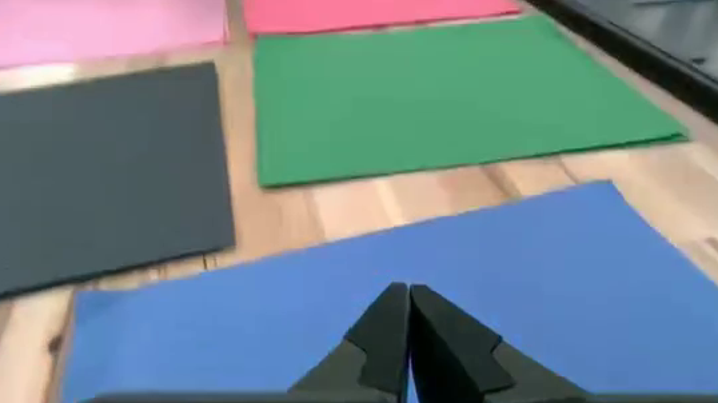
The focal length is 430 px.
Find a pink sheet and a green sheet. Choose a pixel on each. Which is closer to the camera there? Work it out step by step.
Pink sheet: pixel (282, 12), depth ≈ 50.0 cm
Green sheet: pixel (433, 98), depth ≈ 35.3 cm
Comparison: 35.3 < 50.0
Closer: green sheet
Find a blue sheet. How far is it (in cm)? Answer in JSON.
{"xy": [554, 264], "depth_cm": 22.3}
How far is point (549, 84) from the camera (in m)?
0.368
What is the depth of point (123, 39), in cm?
44.8
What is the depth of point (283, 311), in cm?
20.5
